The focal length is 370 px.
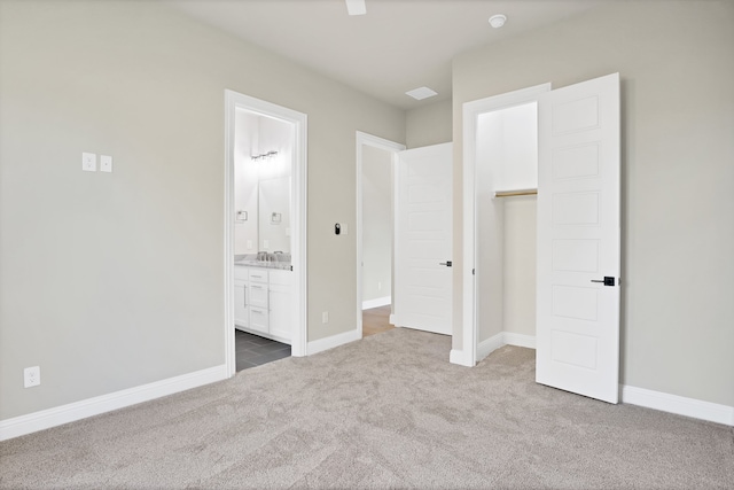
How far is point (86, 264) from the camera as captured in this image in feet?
8.13

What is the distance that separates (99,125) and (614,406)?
408 centimetres

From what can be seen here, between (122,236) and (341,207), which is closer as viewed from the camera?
(122,236)

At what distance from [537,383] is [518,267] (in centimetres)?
148

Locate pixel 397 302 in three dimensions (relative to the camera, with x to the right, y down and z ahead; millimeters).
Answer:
(417, 787, 5094)

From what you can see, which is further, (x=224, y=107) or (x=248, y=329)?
(x=248, y=329)

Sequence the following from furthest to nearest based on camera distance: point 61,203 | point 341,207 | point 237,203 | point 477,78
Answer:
point 237,203, point 341,207, point 477,78, point 61,203

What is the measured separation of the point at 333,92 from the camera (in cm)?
418

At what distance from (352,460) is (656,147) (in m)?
2.89

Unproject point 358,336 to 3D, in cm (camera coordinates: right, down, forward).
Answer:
(-10, 110, 445)

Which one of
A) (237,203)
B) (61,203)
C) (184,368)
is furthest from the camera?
(237,203)

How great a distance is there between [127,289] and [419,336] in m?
3.14

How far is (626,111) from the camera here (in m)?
2.75

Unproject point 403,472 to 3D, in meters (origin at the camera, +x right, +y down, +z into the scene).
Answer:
(0.18, 1.15, 1.89)

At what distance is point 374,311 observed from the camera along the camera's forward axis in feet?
20.8

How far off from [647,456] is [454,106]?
305cm

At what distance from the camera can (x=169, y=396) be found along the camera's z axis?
111 inches

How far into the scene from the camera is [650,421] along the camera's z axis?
7.97ft

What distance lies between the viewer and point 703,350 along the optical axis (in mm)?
2480

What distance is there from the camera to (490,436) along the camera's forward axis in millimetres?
2230

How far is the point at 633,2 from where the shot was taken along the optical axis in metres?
2.71

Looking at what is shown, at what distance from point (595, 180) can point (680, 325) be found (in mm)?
1144

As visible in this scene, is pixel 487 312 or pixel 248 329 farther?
pixel 248 329
